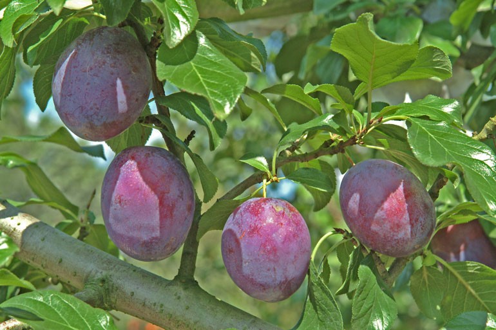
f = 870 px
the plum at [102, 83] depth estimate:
16.1 inches
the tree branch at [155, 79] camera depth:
17.5 inches
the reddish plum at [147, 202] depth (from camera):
16.5 inches
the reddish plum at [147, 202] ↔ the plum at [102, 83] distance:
2.4 inches
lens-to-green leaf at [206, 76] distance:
15.2 inches
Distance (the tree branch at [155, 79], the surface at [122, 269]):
4.0 inches
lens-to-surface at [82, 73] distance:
16.2 inches
